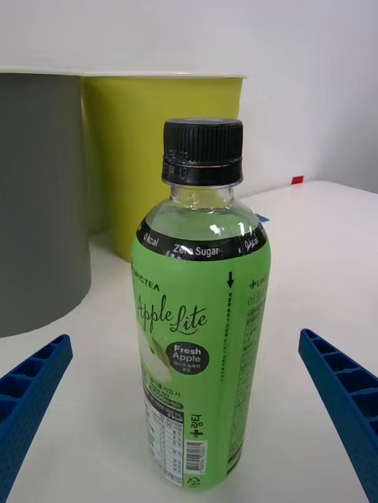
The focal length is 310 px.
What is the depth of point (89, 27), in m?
0.398
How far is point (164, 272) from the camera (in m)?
0.117
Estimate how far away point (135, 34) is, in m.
0.429
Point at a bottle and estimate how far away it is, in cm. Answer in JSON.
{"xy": [201, 329], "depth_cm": 12.3}
